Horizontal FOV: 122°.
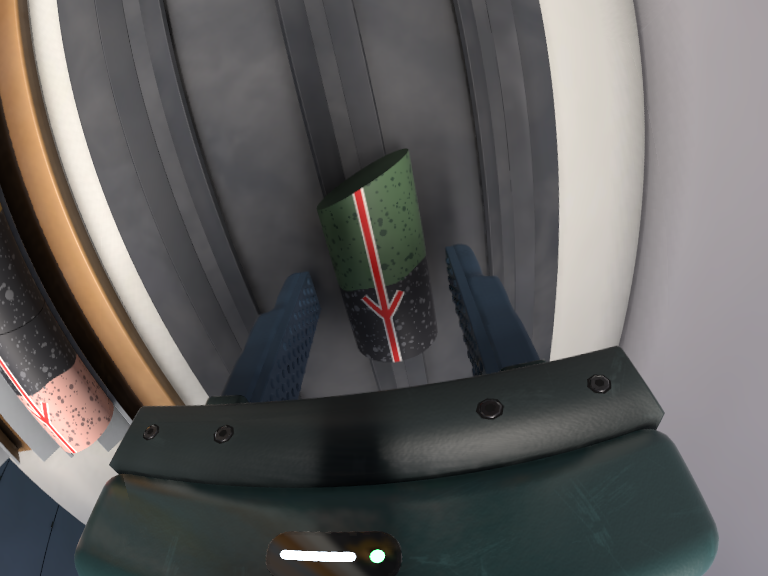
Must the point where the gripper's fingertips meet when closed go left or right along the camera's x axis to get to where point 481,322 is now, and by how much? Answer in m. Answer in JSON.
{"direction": "right", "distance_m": 0.029}

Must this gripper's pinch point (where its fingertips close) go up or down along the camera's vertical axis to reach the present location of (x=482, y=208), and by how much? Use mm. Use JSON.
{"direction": "up", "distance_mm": 39}

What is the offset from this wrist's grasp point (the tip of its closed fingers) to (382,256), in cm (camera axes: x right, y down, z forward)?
(0.1, -0.8, -1.4)

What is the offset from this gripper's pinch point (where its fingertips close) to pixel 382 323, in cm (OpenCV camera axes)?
(0.1, 1.9, 0.2)

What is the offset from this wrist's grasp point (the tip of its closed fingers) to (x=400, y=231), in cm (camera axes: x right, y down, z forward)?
(0.8, -1.8, -1.5)

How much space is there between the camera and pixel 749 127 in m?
0.115

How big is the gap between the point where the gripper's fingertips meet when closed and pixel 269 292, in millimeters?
63

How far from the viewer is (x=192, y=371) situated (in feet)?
0.618

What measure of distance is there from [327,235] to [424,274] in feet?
0.146

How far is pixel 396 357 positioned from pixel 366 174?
0.082m

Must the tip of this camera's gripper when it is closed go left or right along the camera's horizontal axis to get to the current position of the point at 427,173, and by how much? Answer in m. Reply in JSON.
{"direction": "right", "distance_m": 0.023}

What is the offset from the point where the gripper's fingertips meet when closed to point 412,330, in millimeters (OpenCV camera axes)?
(14, 23, 6)

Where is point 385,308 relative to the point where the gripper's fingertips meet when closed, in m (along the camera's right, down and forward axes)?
(0.002, 0.012, -0.002)

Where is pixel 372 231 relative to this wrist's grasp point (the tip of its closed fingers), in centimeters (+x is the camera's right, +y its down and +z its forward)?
(-0.3, -1.7, -1.9)

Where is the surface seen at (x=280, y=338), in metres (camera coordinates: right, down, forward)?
(-0.033, 0.016, 0.111)

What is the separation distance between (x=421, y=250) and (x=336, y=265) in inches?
1.42

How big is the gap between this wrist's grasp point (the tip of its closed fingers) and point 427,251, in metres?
0.049

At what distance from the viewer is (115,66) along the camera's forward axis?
4.15 inches

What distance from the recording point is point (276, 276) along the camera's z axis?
176mm

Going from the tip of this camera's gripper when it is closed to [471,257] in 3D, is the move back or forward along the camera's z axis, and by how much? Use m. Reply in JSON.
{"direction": "back", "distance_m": 0.021}
